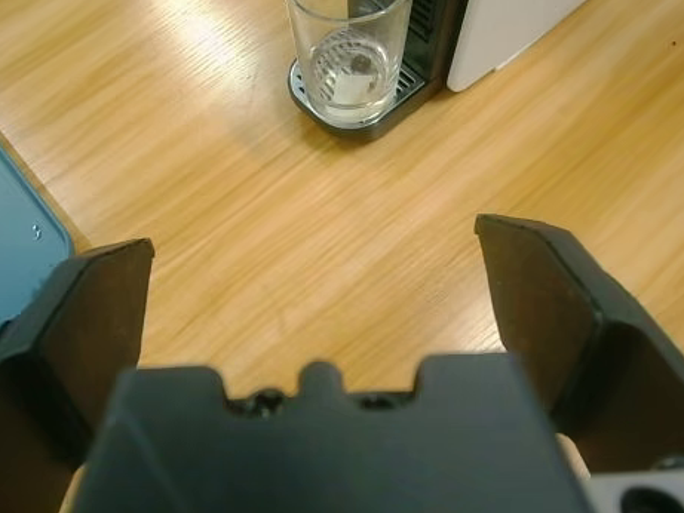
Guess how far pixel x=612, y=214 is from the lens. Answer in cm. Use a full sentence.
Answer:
The range from the camera to pixel x=612, y=214 is 30.3 cm.
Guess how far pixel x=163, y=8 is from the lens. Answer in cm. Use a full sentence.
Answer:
The range from the camera to pixel x=163, y=8 is 38.3 cm.
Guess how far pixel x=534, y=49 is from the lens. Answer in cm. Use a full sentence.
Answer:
The range from the camera to pixel x=534, y=49 is 35.7 cm.
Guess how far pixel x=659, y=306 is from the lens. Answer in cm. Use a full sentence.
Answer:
The range from the camera to pixel x=659, y=306 is 27.9 cm.
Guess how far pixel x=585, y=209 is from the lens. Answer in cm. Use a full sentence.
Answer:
The range from the camera to pixel x=585, y=209 is 30.4 cm.
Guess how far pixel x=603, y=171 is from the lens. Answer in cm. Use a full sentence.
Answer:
The range from the camera to pixel x=603, y=171 is 31.5 cm.
